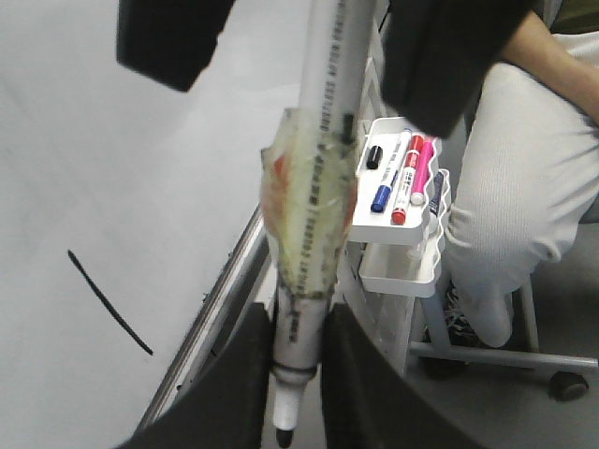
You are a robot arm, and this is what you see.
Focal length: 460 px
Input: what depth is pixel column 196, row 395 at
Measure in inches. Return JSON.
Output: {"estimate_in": 2.9}
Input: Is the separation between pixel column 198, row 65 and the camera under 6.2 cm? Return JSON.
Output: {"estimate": false}
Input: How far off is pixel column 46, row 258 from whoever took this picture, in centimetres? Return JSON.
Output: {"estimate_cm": 18.2}
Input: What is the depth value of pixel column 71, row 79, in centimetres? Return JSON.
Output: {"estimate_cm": 19.6}
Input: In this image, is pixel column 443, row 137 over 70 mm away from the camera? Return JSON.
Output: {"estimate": true}
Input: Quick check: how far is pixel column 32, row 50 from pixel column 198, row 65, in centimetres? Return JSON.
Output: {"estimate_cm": 9.8}
